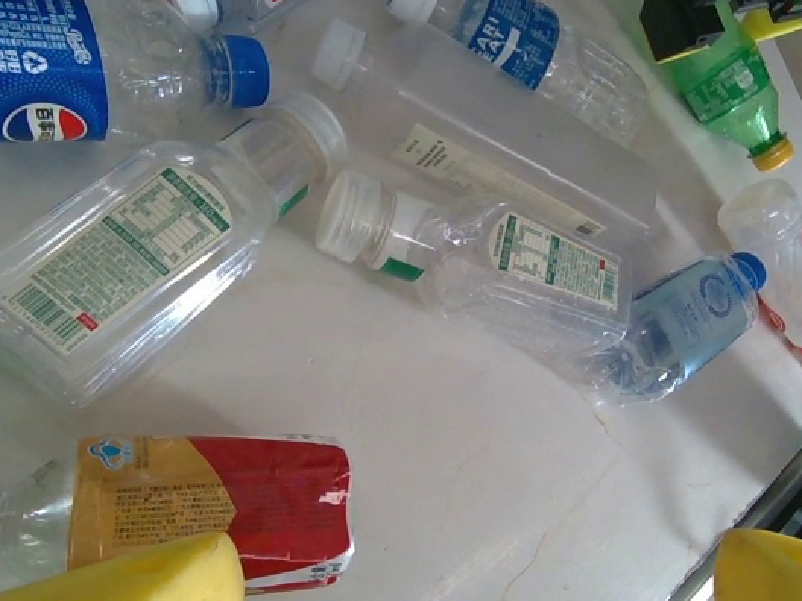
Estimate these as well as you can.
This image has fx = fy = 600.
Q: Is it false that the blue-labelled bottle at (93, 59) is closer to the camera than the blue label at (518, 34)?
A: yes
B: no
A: B
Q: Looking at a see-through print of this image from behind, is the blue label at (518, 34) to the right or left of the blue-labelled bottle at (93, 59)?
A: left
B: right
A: A
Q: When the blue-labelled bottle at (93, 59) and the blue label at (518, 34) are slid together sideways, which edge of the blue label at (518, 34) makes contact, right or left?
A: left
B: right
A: A
